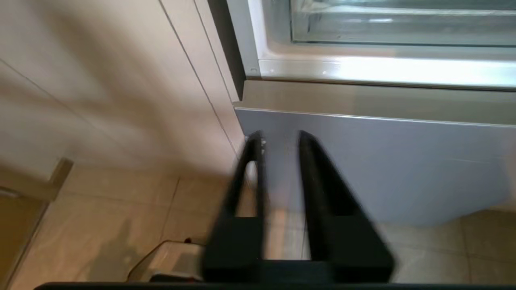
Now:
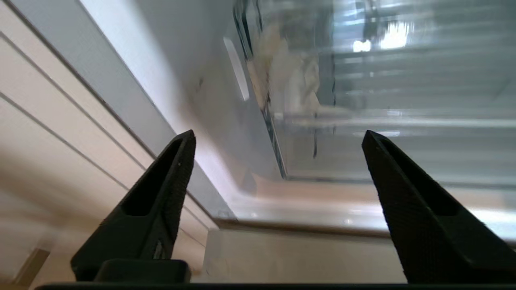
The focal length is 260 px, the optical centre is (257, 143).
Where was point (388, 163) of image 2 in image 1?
on the gripper
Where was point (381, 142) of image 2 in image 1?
on the gripper
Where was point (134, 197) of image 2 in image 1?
on the gripper
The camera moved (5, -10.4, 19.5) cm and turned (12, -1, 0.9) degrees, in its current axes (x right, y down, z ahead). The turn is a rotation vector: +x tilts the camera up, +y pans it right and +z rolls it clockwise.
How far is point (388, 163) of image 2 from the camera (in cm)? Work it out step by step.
In image 1: it moves with the camera, so can't triangulate
Depth ≈ 10.1 cm
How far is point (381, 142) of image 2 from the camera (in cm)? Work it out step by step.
In image 1: it moves with the camera, so can't triangulate
Depth ≈ 11.1 cm
